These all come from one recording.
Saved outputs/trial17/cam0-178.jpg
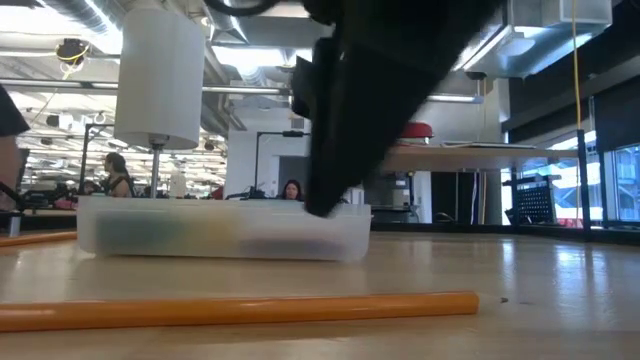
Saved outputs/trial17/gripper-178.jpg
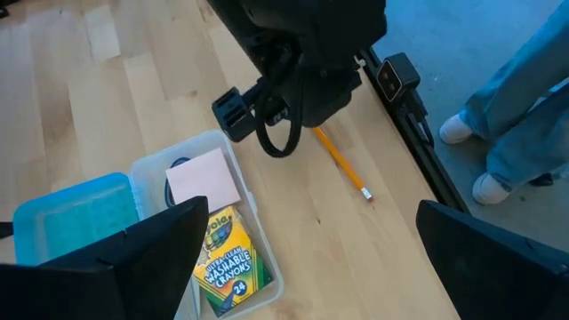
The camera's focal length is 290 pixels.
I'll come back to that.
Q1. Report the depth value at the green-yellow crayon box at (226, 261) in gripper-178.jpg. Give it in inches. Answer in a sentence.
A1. The green-yellow crayon box at (226, 261) in gripper-178.jpg has a depth from the camera of 12.4 in.

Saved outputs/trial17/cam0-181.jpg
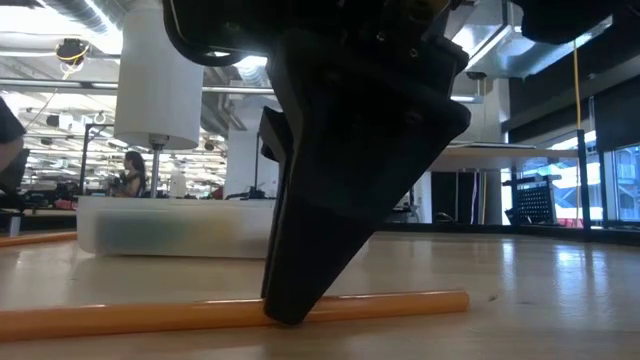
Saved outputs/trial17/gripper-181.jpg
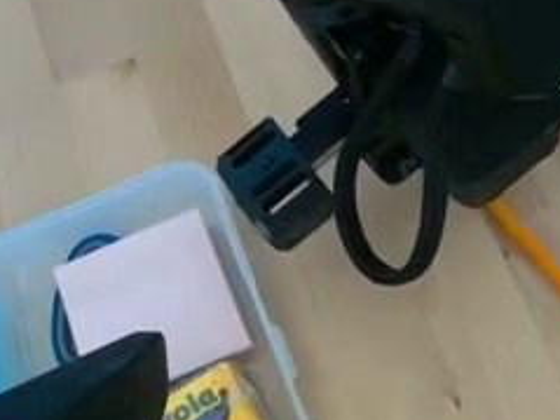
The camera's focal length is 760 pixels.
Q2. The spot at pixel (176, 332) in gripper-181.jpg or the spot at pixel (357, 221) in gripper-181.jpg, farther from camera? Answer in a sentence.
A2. Of the pair the spot at pixel (176, 332) in gripper-181.jpg and the spot at pixel (357, 221) in gripper-181.jpg, the one farther out is the spot at pixel (176, 332) in gripper-181.jpg.

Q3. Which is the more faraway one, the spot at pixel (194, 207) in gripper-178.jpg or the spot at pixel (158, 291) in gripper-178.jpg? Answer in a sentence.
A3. Comparing how far the spot at pixel (194, 207) in gripper-178.jpg and the spot at pixel (158, 291) in gripper-178.jpg are from the camera, the farther is the spot at pixel (194, 207) in gripper-178.jpg.

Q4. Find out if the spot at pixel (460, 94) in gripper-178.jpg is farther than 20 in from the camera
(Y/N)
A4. Y

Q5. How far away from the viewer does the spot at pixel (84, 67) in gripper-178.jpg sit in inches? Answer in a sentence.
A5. Relative to the camera, the spot at pixel (84, 67) in gripper-178.jpg sits at a depth of 18.0 in.

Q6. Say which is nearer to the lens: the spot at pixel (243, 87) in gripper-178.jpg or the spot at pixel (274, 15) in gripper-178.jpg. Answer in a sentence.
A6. Looking at the spot at pixel (243, 87) in gripper-178.jpg and the spot at pixel (274, 15) in gripper-178.jpg, the camera sits closer to the spot at pixel (274, 15) in gripper-178.jpg.

